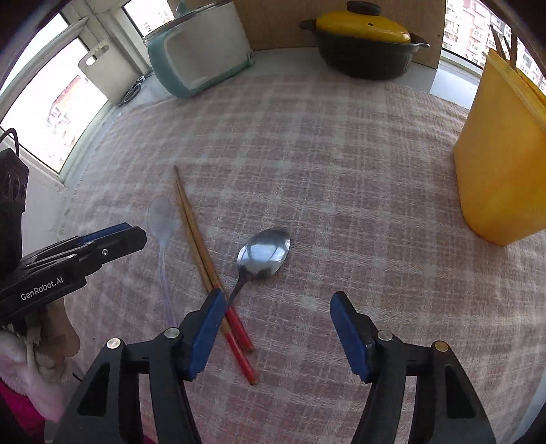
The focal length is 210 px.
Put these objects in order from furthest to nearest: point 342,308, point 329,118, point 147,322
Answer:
point 329,118 > point 147,322 > point 342,308

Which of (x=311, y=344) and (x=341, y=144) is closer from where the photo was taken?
(x=311, y=344)

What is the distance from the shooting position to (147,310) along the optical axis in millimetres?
178

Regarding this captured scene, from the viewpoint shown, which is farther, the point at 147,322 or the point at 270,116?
the point at 270,116

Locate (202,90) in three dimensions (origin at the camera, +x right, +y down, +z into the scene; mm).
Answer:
(-123, -247, 275)

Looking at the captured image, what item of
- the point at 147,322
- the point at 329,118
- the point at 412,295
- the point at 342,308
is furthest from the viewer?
the point at 329,118

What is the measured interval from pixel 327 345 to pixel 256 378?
6.2 cm

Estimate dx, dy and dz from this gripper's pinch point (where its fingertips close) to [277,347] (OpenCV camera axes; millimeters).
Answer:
(1, 48, 17)

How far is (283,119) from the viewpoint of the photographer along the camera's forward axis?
8.51 inches

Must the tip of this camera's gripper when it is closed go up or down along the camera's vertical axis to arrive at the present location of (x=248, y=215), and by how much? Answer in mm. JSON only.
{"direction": "up", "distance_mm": 56}

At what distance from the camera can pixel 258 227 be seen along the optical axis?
0.180 meters

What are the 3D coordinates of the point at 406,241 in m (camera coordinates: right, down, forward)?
(0.109, 0.003, 0.149)

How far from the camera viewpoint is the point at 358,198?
0.169 meters

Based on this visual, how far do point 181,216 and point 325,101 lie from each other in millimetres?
216

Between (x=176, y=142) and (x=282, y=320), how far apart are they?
25.8 centimetres

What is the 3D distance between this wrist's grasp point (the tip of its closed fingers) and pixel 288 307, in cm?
3.1

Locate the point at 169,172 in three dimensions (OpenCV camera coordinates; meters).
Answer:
(-0.132, -0.081, 0.229)

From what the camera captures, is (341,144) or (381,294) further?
(341,144)

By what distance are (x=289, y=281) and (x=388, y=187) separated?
12.1cm

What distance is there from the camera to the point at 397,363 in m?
0.055

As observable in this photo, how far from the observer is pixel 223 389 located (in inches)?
5.57

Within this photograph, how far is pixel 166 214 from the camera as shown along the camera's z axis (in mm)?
208

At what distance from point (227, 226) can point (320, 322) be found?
11.4cm

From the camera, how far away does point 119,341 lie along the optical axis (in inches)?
2.36

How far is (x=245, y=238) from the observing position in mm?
179

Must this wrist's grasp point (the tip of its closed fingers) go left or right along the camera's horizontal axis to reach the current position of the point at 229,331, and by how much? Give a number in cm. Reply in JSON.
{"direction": "left", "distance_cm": 3.8}

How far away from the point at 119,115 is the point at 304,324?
2.049 ft
